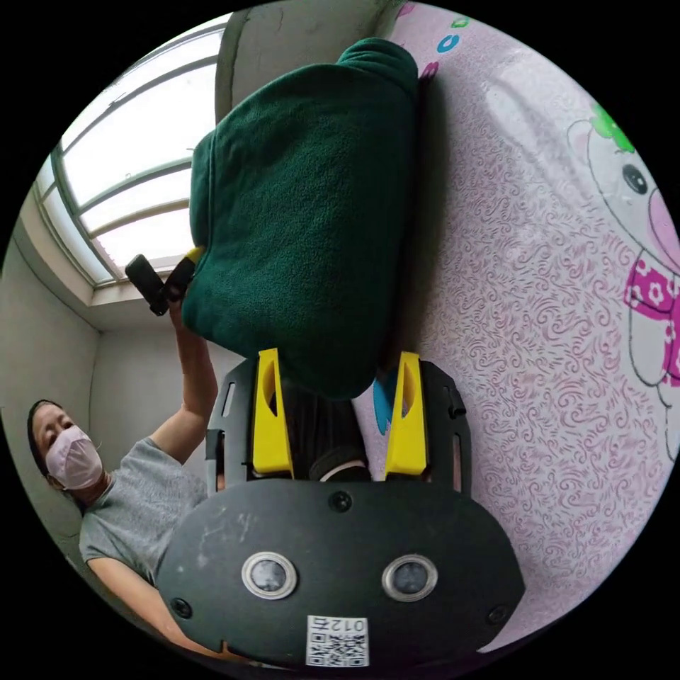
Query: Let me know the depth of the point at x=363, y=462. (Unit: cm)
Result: 34.5 centimetres.
